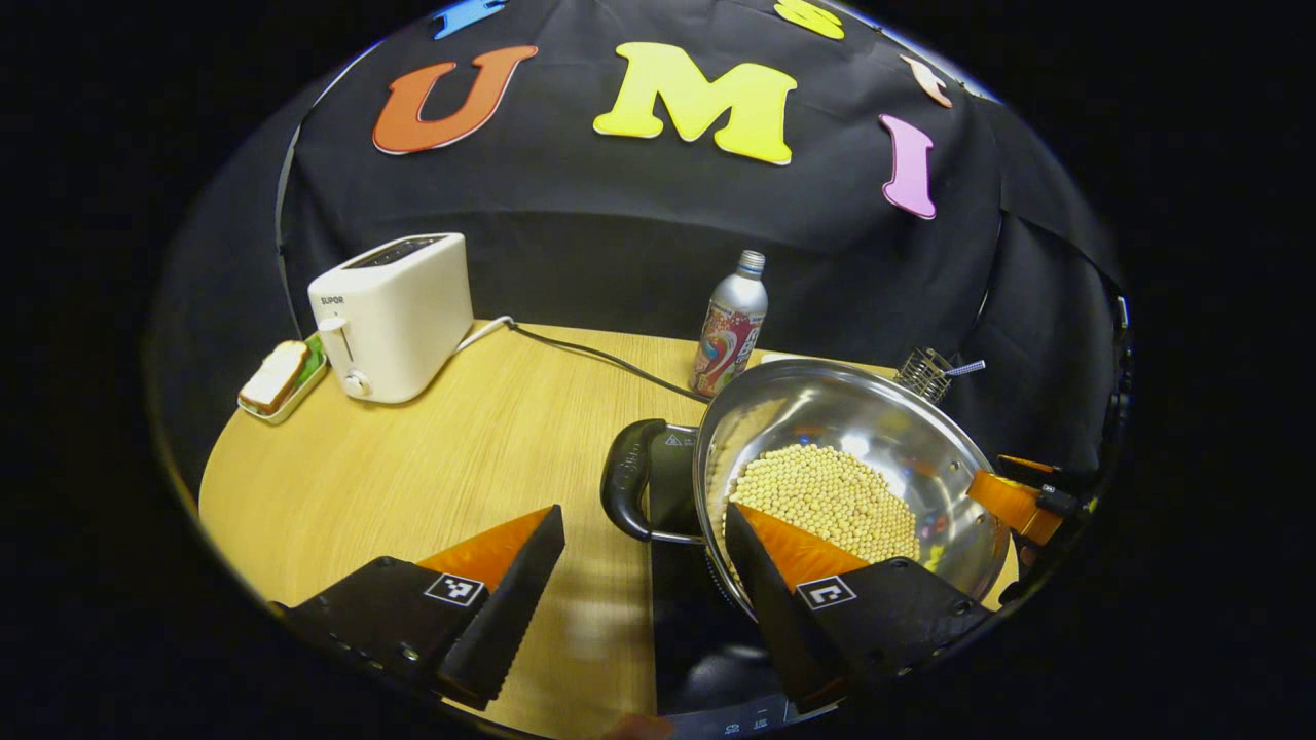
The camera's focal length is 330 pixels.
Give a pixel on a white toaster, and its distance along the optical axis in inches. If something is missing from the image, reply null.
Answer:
396,313, 9.0 in
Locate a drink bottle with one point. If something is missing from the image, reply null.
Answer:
732,330
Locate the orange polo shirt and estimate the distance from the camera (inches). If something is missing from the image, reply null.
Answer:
null
